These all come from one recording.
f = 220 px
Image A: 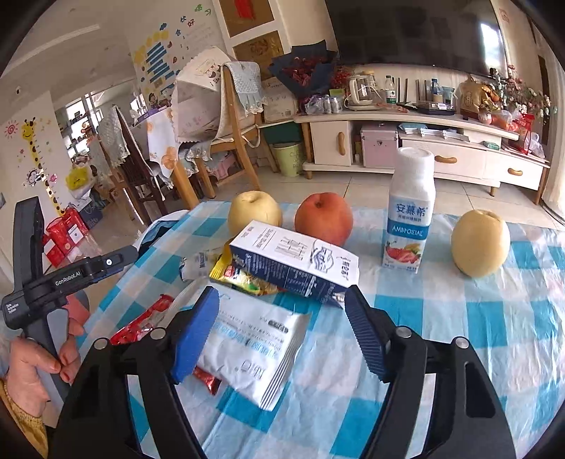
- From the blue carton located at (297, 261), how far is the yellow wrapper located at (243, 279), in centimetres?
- 6.6 cm
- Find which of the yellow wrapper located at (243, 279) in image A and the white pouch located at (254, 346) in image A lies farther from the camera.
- the yellow wrapper
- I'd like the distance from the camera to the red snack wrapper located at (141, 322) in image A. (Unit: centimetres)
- 22.5 cm
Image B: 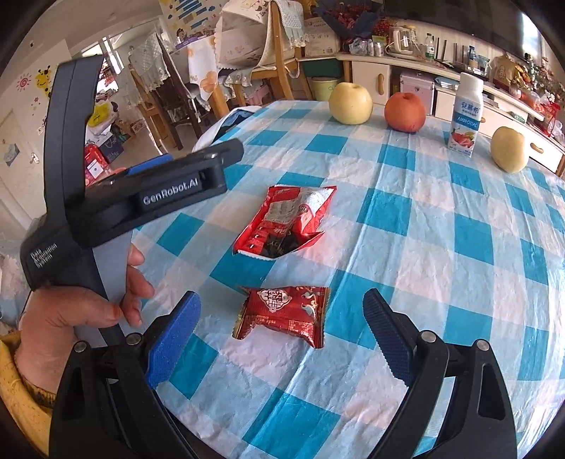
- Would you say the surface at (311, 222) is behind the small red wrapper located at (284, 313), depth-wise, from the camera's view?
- yes
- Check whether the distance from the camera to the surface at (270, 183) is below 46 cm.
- yes
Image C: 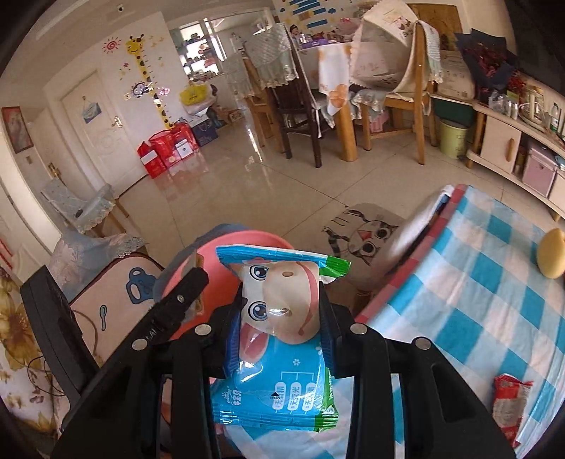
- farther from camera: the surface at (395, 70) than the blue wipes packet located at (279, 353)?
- yes
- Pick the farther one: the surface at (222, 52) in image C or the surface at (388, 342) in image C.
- the surface at (222, 52) in image C
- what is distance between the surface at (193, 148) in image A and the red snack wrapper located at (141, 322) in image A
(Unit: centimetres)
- 139.9 cm
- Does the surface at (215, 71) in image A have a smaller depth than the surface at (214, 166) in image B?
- no
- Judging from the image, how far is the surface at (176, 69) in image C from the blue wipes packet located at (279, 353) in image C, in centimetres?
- 346.8 cm
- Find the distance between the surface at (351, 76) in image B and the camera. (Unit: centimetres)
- 110.9 cm
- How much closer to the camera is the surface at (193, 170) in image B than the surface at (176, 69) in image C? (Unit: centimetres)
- 203.2 cm
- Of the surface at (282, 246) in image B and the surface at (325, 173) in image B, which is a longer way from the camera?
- the surface at (325, 173) in image B
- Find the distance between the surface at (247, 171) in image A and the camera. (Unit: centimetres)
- 137.8 cm
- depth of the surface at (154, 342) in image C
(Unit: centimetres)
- 8.8 cm
